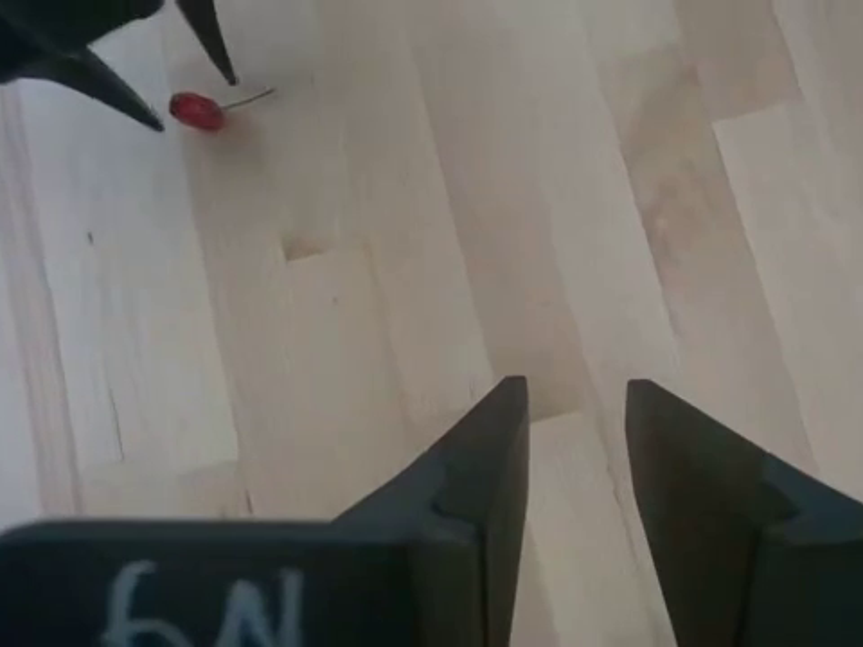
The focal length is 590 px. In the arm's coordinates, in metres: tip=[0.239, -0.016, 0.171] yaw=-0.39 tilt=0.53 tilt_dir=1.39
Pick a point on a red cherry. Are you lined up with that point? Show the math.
Red cherry: at (195, 108)
Spot straight below the gripper: (587, 417)
Error right in the image ≈ -0.204 m
Error up in the image ≈ 0.162 m
Image right, in the arm's axes = (cos(yaw), sin(yaw)) = (cos(-0.39), sin(-0.39)) = (0.925, -0.380)
Image up, in the arm's axes = (-sin(yaw), cos(yaw)) = (0.380, 0.925)
Move = error right × image right + error up × image up = -0.204 × (0.925, -0.380) + 0.162 × (0.380, 0.925) = (-0.127, 0.227) m
Target = tip + move = (0.239, -0.016) + (-0.127, 0.227) = (0.112, 0.211) m
Distance to move = √((-0.127)² + 0.227²) = 0.260 m
Lined up (within 0.02 m)? 0.260 ≥ 0.02, so no
